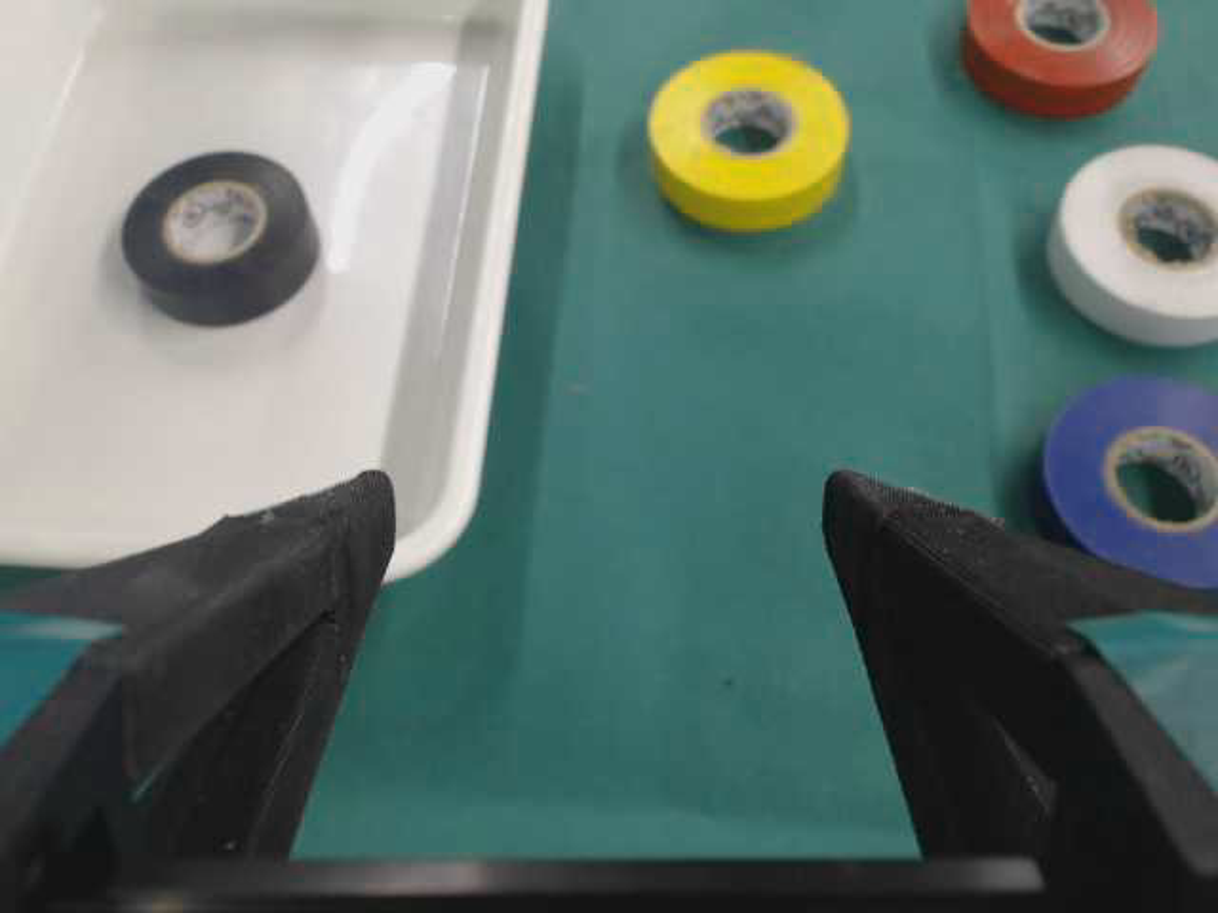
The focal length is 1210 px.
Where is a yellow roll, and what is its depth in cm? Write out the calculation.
Pixel: (771, 99)
Endpoints: (651, 141), (847, 141)
Span in the image = 847 - 651 = 196 px
True span ~ 7.3 cm
Depth = focal length * true span / span in the image = 1210 * 7.3 / 196 = 45.1 cm
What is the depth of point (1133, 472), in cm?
39.8
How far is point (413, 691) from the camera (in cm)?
37.2
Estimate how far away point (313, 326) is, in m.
0.438
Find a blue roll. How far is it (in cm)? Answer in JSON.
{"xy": [1135, 419], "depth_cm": 39.0}
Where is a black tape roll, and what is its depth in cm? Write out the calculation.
Pixel: (221, 233)
Endpoints: (142, 278), (304, 197)
Span in the image = sqrt((304 - 142)**2 + (278 - 197)**2) = 181 px
True span ~ 6.4 cm
Depth = focal length * true span / span in the image = 1210 * 6.4 / 181 = 42.8 cm
